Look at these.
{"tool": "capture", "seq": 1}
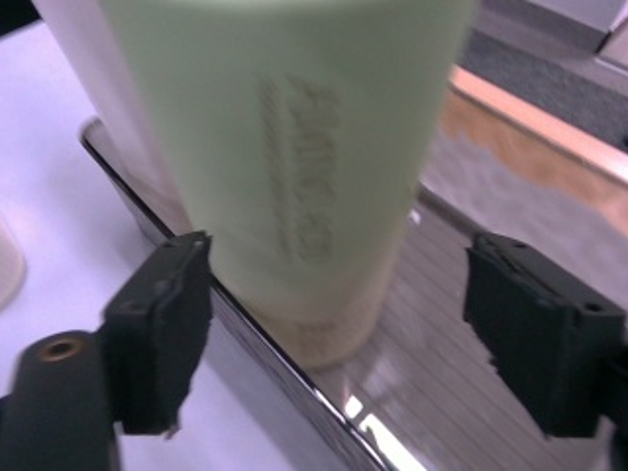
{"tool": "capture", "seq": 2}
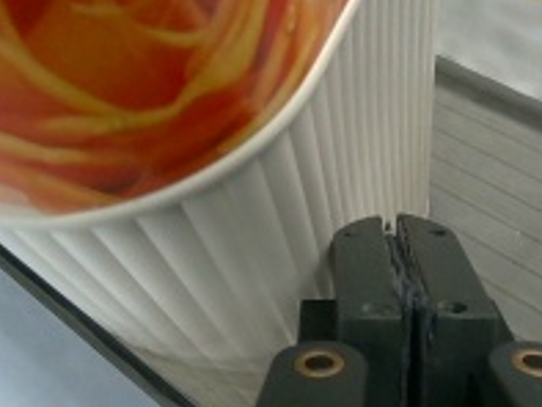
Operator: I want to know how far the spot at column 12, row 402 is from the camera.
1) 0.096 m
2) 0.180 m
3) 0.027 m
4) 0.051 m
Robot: 2) 0.180 m
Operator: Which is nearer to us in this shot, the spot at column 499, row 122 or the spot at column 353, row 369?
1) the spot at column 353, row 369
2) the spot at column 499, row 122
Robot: 1) the spot at column 353, row 369
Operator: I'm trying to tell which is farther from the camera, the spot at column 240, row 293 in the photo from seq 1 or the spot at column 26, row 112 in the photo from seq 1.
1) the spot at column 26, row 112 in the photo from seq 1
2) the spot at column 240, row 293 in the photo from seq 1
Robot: 1) the spot at column 26, row 112 in the photo from seq 1
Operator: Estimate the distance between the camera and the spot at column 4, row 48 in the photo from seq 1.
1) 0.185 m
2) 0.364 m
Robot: 2) 0.364 m
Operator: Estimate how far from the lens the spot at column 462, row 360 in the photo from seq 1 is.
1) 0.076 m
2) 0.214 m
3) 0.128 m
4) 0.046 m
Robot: 2) 0.214 m
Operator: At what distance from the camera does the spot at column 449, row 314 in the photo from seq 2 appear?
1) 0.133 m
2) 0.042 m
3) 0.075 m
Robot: 3) 0.075 m
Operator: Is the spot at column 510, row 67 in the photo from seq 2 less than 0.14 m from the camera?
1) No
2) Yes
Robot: 1) No
